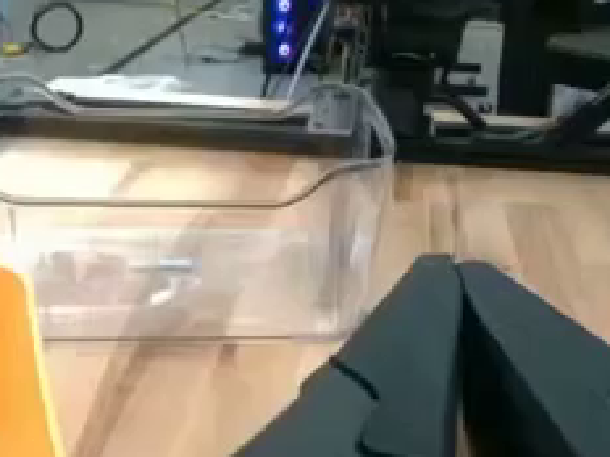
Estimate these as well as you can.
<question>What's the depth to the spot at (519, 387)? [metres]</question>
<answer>0.075 m.</answer>
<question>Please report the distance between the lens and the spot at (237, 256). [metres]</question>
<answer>0.414 m.</answer>
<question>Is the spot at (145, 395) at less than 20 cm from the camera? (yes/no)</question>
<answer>No.</answer>
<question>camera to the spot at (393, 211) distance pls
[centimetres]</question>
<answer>51.6 cm.</answer>
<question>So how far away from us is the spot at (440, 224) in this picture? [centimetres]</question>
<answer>49.3 cm.</answer>
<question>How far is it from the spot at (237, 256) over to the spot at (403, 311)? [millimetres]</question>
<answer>327 mm.</answer>
